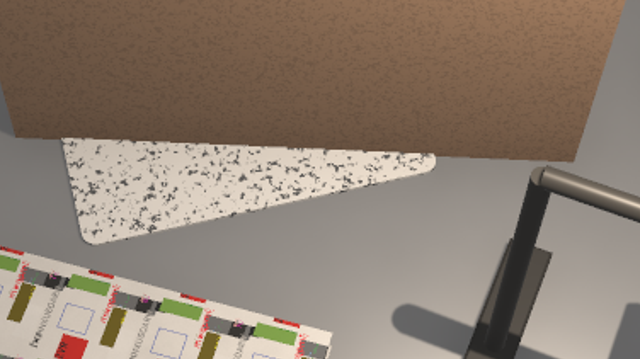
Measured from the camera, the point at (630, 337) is 95.9 centimetres away.
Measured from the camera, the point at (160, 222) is 99.3 centimetres away.
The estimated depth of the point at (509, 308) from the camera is 88.5 centimetres.
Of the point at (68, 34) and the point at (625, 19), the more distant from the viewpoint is the point at (625, 19).
